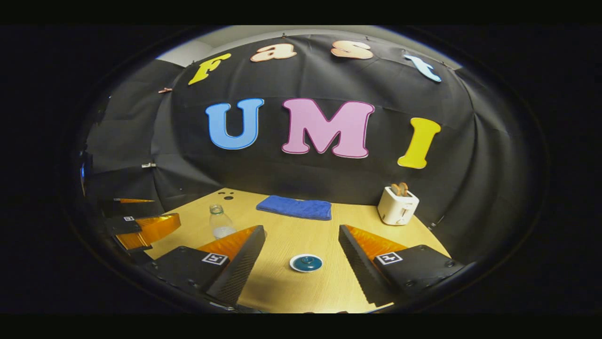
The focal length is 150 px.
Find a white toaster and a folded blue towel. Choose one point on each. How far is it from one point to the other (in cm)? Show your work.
White toaster: at (398, 205), depth ≈ 52.1 cm
Folded blue towel: at (295, 207), depth ≈ 72.7 cm
Gap across the image ≈ 43.6 cm
Depth gap = 72.7 - 52.1 = 20.6 cm
Straight-line distance = √(gap across the image² + depth gap²) = √(43.6² + 20.6²) = 48.2 cm
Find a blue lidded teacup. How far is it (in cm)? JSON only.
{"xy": [306, 263], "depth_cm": 35.0}
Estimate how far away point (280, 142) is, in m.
0.67
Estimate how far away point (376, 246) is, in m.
0.09
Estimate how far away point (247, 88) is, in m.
0.57
